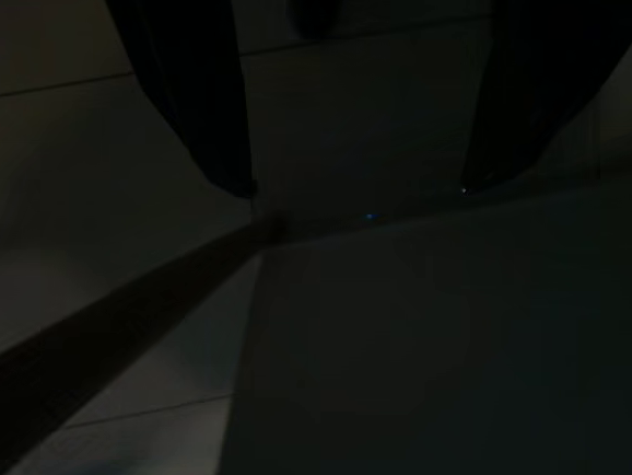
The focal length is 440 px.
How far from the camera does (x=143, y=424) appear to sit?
82.2 cm

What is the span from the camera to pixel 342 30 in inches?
24.62

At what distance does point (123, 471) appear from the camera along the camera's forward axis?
853mm

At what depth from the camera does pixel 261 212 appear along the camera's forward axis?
69.7 centimetres

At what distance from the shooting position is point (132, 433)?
32.65 inches

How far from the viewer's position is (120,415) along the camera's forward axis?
2.667ft
